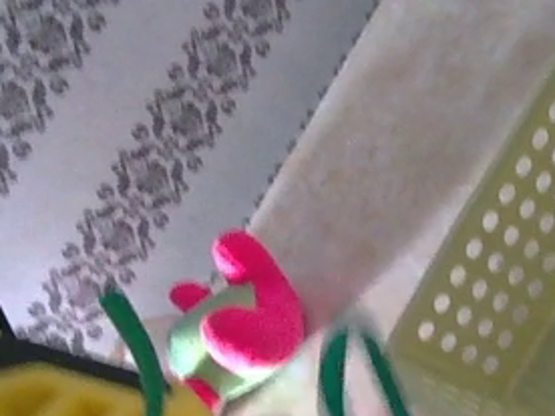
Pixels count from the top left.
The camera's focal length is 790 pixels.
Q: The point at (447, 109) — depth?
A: 54.1 centimeters
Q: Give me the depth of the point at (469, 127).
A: 51.4 centimeters
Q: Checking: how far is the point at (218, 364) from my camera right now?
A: 52.5 centimeters
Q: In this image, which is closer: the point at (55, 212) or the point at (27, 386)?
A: the point at (27, 386)
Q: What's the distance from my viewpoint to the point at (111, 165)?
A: 69.2 centimeters
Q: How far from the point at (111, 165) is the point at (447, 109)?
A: 29.9 centimeters
